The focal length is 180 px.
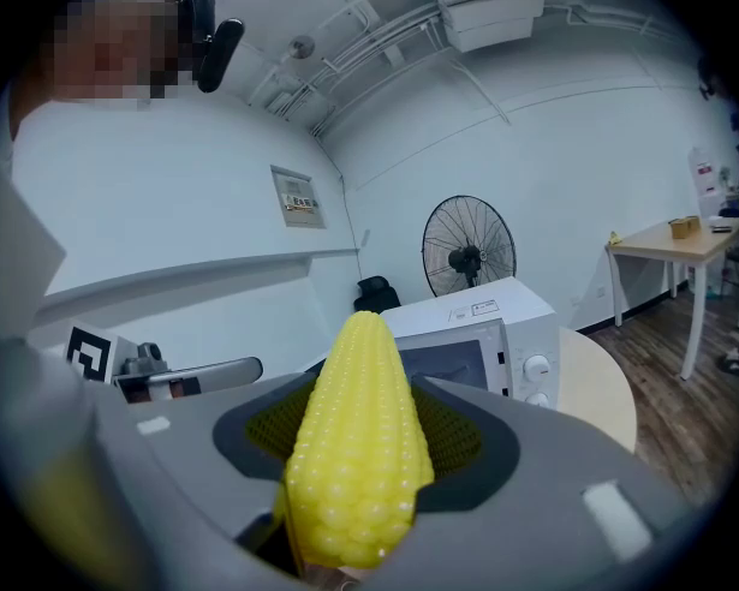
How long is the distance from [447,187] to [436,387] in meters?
1.786

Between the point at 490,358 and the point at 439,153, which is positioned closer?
the point at 490,358

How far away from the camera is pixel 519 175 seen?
107.5 cm

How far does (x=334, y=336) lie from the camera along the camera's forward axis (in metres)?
1.405

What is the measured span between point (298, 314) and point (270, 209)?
0.743 metres

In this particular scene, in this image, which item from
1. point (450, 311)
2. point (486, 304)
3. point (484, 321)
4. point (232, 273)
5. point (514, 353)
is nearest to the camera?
point (514, 353)

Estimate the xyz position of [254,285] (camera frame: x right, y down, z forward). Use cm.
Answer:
(-70.5, -6.0, 99.6)

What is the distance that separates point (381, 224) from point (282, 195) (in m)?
0.976

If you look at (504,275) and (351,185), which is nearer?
(504,275)

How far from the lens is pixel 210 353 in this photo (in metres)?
0.701

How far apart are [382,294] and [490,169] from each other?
148.7 centimetres

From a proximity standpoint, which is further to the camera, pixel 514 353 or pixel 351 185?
pixel 351 185

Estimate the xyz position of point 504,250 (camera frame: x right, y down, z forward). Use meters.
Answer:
(0.781, -0.257, 0.897)

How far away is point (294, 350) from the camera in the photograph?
1.119 m

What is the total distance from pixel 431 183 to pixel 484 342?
1.658 meters

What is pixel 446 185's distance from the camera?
1.395 meters

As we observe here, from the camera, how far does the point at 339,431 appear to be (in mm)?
61

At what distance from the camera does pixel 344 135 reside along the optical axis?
167.2 cm

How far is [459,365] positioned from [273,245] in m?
1.134

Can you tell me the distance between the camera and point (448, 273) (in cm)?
111.3

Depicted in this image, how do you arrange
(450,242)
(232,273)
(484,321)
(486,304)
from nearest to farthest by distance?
(484,321) → (486,304) → (232,273) → (450,242)

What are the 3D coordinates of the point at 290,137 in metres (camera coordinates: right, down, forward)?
(-0.764, -1.525, 1.321)

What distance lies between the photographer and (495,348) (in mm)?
265
